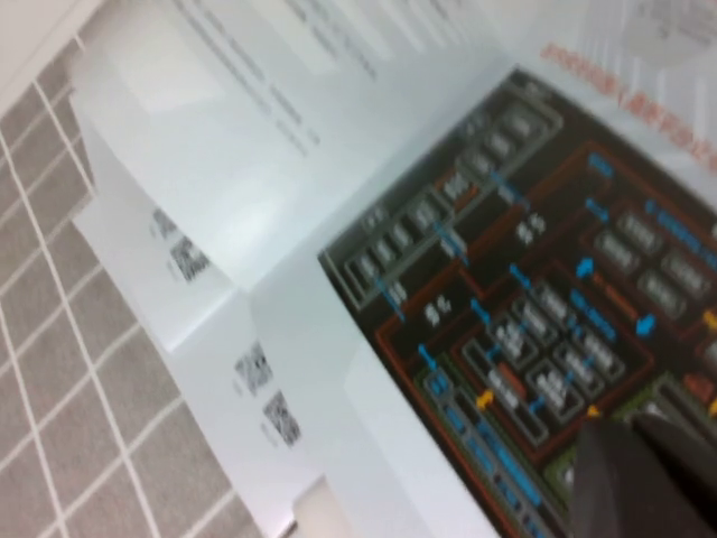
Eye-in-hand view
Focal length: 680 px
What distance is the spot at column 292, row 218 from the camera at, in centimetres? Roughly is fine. Around 26 cm.
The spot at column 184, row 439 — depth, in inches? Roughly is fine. Around 10 in.
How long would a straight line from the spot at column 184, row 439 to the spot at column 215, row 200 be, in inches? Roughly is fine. Around 4 in.
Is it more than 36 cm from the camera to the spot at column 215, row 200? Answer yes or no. No.
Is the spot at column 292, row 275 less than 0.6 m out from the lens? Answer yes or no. Yes.
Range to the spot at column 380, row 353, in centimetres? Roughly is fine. Around 22 cm.
